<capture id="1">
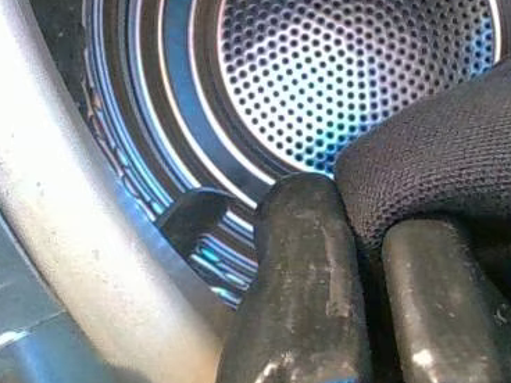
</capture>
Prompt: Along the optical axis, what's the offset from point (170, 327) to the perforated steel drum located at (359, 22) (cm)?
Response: About 50.8 centimeters.

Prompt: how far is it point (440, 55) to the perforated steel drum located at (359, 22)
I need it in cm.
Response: About 9.9 centimeters.

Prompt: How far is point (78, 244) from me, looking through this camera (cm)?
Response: About 12.1 centimeters.

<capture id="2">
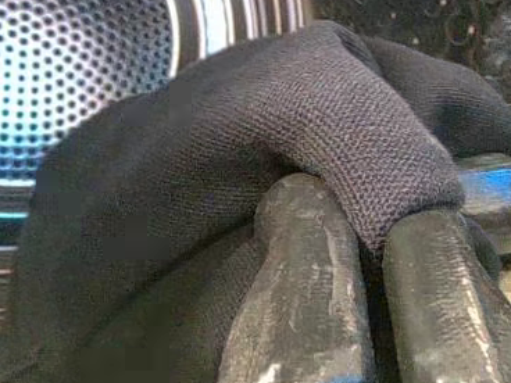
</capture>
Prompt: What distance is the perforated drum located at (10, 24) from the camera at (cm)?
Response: About 55.9 centimeters.

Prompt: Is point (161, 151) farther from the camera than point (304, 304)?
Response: Yes.

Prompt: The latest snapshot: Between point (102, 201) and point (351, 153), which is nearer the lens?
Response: Point (351, 153).

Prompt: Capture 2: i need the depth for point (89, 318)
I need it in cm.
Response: About 12.4 centimeters.

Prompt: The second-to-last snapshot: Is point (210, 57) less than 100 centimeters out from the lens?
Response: Yes.

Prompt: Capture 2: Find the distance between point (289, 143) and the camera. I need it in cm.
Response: About 8.7 centimeters.

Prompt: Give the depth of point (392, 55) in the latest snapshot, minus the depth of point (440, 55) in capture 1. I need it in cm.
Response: -48.8 centimeters.

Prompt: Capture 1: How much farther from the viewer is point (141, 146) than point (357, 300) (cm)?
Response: About 51.9 centimeters.

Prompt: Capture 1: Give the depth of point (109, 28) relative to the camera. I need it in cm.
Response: About 55.9 centimeters.

